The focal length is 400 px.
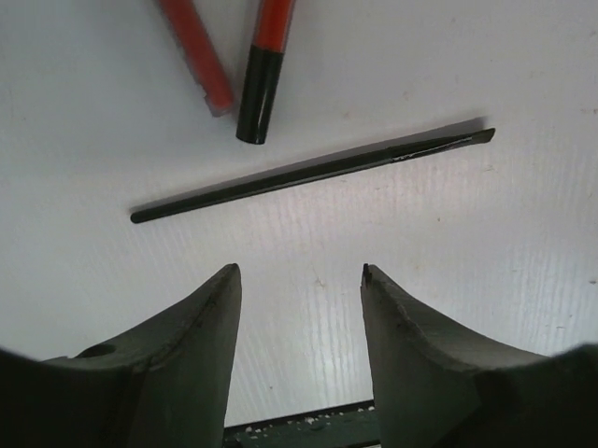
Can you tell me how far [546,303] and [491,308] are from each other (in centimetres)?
3.6

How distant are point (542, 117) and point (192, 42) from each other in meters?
0.162

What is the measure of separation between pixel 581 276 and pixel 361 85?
0.604 ft

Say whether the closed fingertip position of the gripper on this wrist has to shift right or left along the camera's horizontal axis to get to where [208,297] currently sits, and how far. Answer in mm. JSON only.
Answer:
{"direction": "left", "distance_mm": 25}

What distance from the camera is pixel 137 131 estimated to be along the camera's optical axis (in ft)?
0.579

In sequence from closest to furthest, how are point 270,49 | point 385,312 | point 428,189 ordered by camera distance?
point 385,312
point 270,49
point 428,189

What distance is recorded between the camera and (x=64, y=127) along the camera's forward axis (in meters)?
0.173

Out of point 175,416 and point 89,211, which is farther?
point 89,211

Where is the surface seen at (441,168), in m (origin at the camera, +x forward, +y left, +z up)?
(0.197, -0.070, 0.027)

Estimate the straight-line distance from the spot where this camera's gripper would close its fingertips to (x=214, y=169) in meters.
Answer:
0.071

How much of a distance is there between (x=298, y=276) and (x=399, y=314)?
129 millimetres

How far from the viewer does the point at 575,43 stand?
0.174 m

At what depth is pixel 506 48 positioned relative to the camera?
0.172 meters

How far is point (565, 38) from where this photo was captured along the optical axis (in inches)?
6.79

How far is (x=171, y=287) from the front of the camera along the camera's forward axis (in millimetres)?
218

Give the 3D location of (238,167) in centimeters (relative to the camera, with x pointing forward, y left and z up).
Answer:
(18.8, 2.8, 2.6)

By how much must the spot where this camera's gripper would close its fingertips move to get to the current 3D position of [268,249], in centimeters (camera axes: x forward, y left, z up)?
(6.2, 1.6, 0.5)

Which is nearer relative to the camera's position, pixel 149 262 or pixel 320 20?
pixel 320 20

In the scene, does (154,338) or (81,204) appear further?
(81,204)

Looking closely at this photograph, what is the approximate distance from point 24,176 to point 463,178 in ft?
0.683

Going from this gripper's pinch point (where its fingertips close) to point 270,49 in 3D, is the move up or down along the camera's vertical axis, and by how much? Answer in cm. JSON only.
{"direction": "up", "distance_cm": 8.5}

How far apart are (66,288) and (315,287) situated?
5.22 inches

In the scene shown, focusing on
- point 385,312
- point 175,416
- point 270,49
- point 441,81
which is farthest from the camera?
point 441,81

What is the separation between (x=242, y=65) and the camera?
0.167m

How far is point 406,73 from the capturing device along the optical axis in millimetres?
174

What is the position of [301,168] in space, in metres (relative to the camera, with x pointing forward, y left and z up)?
(0.191, -0.001, 0.026)

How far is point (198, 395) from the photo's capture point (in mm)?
88
